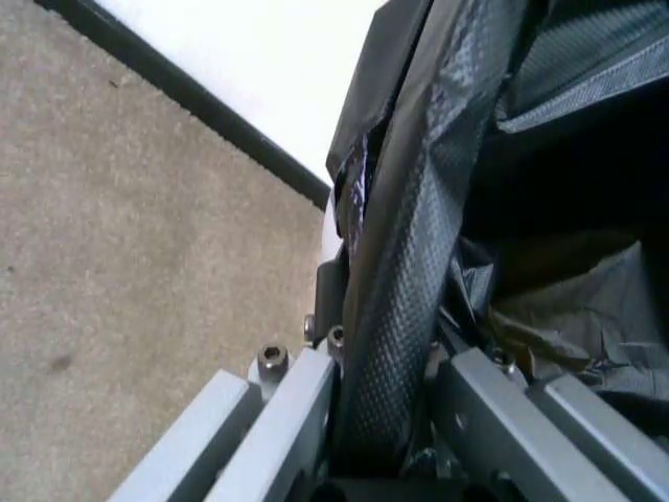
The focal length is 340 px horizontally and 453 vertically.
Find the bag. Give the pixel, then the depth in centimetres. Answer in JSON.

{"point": [402, 263], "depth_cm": 7}

